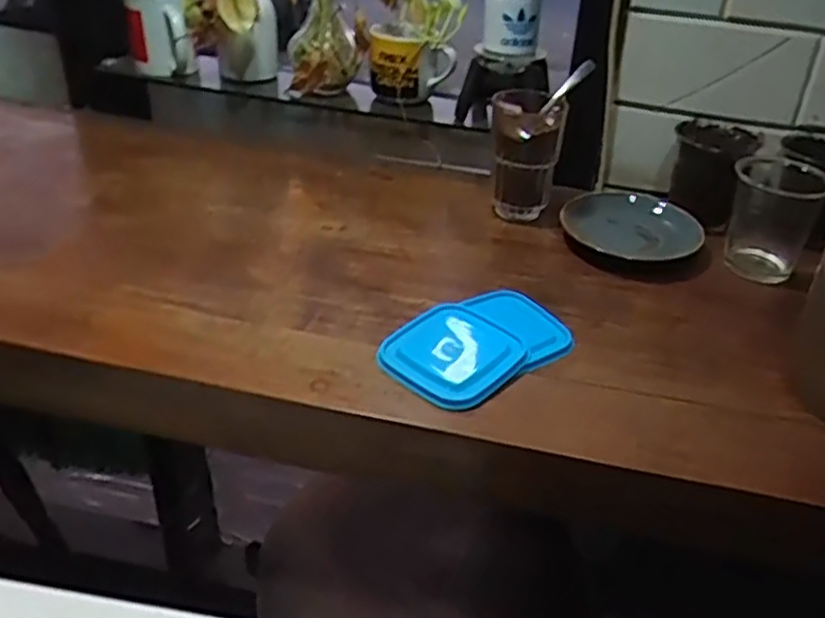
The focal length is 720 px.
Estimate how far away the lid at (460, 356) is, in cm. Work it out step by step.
Edge pixels: (402, 326), (498, 390)
Physical size ≈ 9.1 cm
Apparent size = sqrt((498 - 402)^2 + (390 - 326)^2) = 115 px
Depth = focal length * physical size / apparent size = 720 * 9.1 / 115 = 57.0 cm
